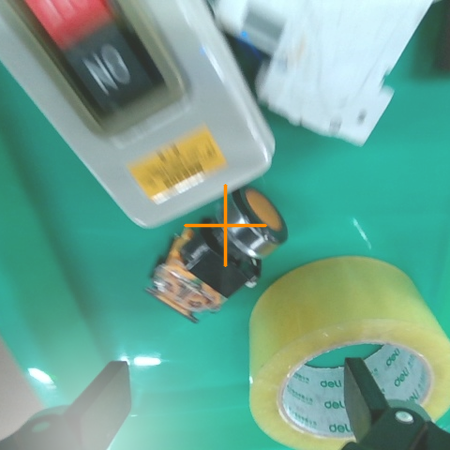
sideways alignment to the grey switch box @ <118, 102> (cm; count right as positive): -3
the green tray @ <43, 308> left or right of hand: left
